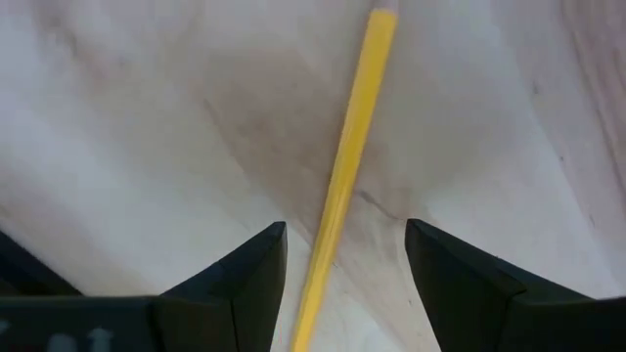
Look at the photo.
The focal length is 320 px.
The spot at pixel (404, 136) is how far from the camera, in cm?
10.3

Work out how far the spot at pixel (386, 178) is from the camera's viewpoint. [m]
0.109

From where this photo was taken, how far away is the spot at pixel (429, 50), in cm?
9.2

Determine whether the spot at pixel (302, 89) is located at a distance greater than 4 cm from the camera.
yes

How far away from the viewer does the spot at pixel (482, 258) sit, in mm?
75

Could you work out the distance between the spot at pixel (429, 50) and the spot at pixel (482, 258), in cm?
5.9

